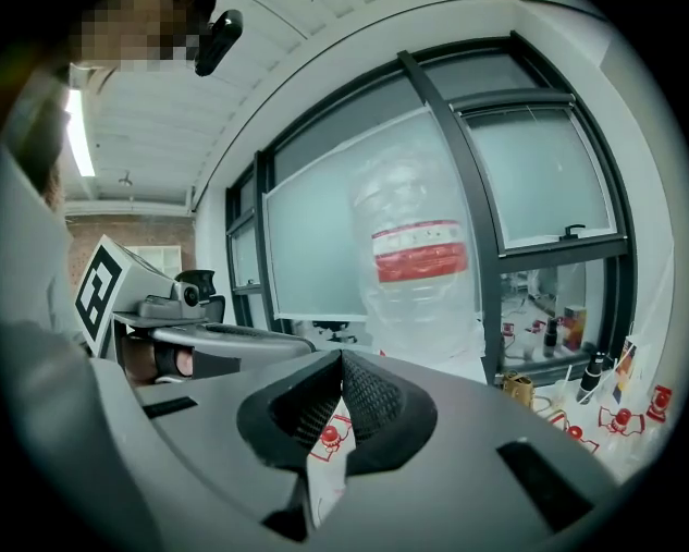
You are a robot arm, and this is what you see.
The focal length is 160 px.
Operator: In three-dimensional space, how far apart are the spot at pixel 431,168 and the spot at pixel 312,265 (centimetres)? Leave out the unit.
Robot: 106
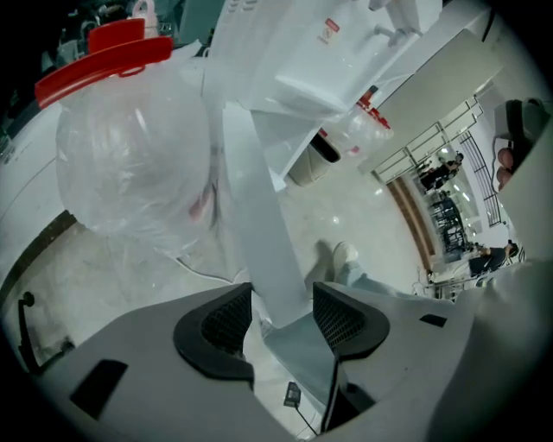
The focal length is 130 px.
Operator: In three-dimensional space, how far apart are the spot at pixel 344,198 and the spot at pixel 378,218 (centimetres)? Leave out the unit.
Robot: 49
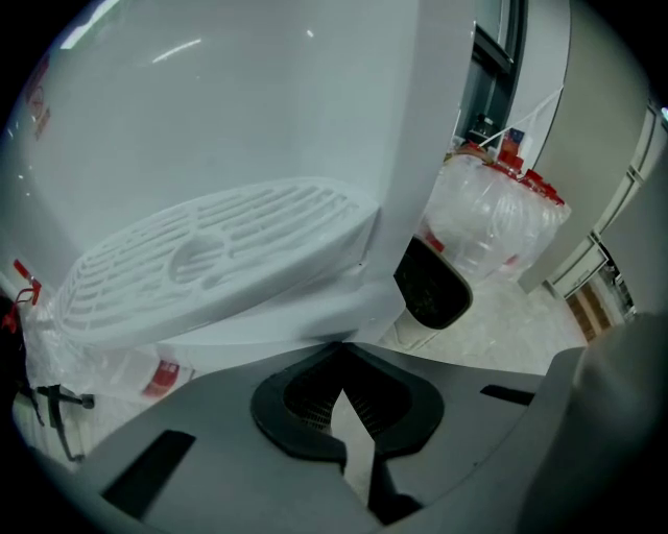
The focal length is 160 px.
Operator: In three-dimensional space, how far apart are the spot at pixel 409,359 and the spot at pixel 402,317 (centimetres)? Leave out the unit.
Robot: 24
